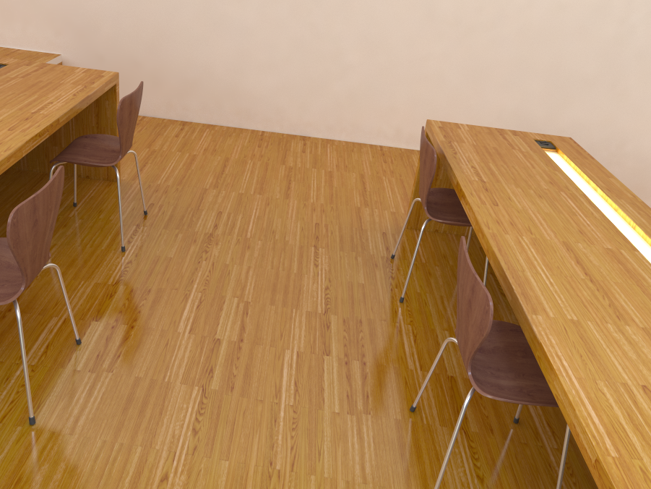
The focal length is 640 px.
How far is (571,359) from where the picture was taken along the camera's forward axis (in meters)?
1.52

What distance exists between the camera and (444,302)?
288 centimetres

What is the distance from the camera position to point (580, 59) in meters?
4.57

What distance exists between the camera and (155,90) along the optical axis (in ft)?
15.3

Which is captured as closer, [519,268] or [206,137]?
[519,268]

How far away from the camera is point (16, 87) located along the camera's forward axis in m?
2.88

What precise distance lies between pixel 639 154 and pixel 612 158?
0.20m

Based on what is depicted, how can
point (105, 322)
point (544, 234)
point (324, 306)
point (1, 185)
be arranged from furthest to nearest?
point (1, 185)
point (324, 306)
point (105, 322)
point (544, 234)

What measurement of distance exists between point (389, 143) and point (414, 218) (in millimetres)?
1460

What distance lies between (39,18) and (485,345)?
3.98 meters

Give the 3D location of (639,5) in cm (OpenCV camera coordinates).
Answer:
(212, -162, 441)

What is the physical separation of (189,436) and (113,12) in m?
3.46

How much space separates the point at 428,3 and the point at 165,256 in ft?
8.74

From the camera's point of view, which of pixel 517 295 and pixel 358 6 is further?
pixel 358 6

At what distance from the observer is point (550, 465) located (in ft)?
6.75

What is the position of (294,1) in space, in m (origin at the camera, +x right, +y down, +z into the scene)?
(-0.21, -1.66, 4.38)

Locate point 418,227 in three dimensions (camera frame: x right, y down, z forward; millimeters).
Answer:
(512, -93, 3542)

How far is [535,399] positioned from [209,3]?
3.63 meters

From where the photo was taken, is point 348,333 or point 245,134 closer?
point 348,333

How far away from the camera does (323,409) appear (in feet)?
7.04

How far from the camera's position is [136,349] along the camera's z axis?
2.29 m

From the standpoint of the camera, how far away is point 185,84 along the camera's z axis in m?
4.64

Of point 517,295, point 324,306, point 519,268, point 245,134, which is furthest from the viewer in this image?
point 245,134
